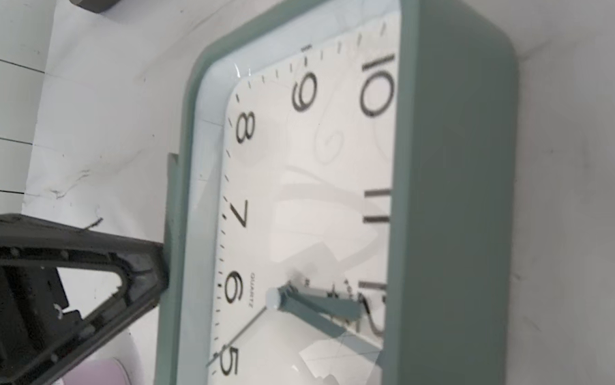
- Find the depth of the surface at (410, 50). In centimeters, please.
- ~9.2 centimeters
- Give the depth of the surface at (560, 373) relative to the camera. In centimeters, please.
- ~9.9 centimeters
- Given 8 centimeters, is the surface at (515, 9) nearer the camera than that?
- nope
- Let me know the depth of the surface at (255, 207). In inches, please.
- ~5.6 inches
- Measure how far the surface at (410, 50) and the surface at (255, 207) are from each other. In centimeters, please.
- ~6.9 centimeters
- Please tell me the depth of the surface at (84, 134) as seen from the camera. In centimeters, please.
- ~38.0 centimeters
